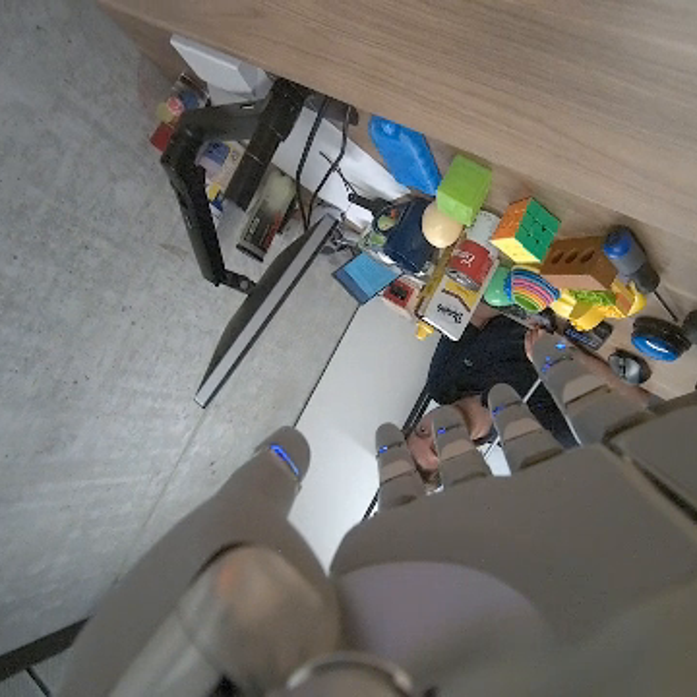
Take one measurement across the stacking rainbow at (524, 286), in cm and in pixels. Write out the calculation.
Physical size ≈ 7.2 cm
Edge pixels: (509, 274), (547, 305)
Apparent size = √((547 - 509)² + (305 - 274)²) = 49 px
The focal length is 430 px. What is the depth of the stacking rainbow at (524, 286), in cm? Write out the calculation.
Distance from the camera = focal length × physical size / apparent size = 430 × 7.2 / 49 = 63.2 cm
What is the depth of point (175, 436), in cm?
156.9
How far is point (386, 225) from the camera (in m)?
0.883
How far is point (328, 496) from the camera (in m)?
2.239
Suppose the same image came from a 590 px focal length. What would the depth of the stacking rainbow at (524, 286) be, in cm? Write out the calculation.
Distance from the camera = focal length × physical size / apparent size = 590 × 7.2 / 49 = 86.7 cm
